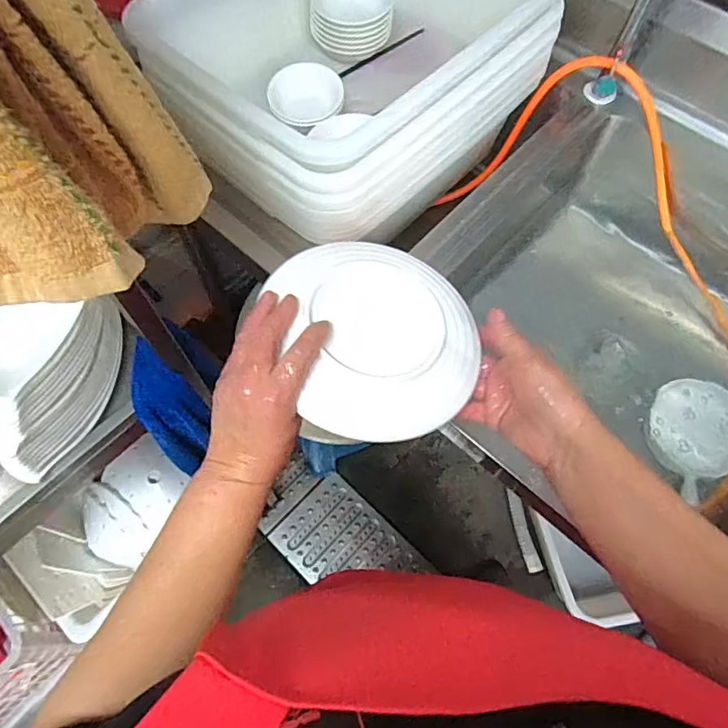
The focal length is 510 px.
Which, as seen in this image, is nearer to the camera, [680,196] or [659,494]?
[659,494]

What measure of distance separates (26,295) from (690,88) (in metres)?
0.99

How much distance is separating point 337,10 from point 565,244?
555mm

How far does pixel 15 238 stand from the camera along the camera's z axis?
26.9 centimetres

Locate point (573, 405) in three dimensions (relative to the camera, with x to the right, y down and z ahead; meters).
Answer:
(0.158, 0.031, 0.385)

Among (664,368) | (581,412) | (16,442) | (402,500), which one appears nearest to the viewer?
(581,412)

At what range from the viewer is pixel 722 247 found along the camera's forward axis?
84.9cm

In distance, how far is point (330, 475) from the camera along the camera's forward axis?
133.9 centimetres

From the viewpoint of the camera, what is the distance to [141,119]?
35.7 centimetres

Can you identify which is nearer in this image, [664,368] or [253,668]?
[253,668]

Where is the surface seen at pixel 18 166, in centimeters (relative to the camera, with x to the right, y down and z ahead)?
(-16.0, -9.2, 23.7)

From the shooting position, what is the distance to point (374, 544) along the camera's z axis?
1.29 meters

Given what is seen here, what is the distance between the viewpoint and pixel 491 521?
130.3cm

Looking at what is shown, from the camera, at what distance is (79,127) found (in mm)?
326

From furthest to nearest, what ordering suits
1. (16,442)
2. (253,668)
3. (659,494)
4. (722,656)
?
(16,442) → (659,494) → (722,656) → (253,668)

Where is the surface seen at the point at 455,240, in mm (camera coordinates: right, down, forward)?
(127, -171, 708)

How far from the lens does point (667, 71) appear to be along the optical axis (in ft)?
2.73

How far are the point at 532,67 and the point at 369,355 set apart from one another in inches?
24.47

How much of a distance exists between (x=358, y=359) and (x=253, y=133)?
1.178ft

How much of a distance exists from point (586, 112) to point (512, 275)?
0.929 ft

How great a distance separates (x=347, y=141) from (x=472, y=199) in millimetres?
198

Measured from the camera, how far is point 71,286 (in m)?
0.29

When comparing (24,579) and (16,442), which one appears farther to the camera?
(24,579)
